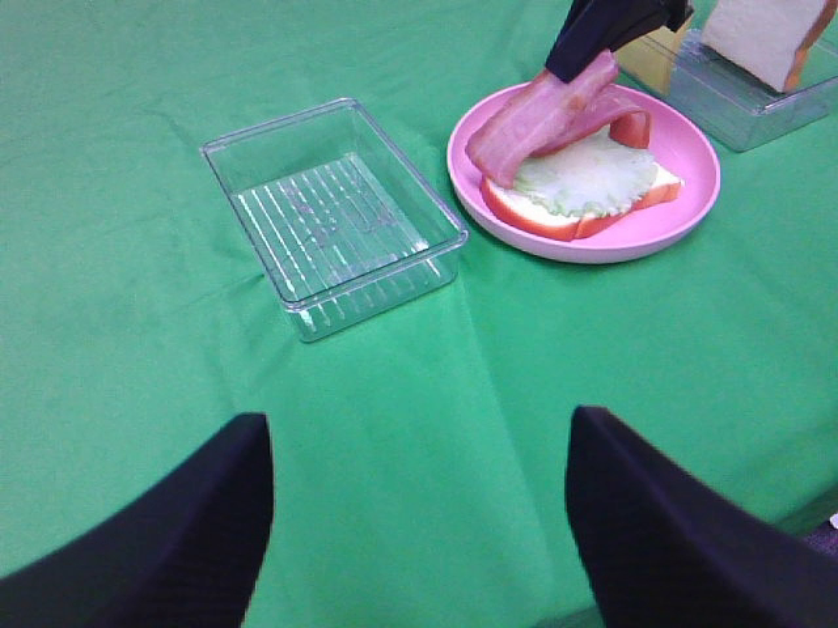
Query: What vertical jog, in the end effector's frame, puts the fingertips in line with the pink meat strip at (537, 117)? Report lengths in meters. Answer in a sentence.
Result: From the hand camera's perspective, the pink meat strip at (537, 117) is offset from the gripper centerline by 0.020 m up.
Query: how far left or right do the fingers have to go to be in line with the pink meat strip at (537, 117)
Report lengths in meters. Answer in a sentence.
Result: In the left-right direction, the pink meat strip at (537, 117) is displaced from the claw by 0.093 m to the right.
Query: By how much should the gripper move forward to bring its tips level with the pink meat strip at (537, 117)? Report lengths in meters. Answer in a sentence.
Result: Only counting the approach direction, the pink meat strip at (537, 117) is forward of the fingertip plane by 0.379 m.
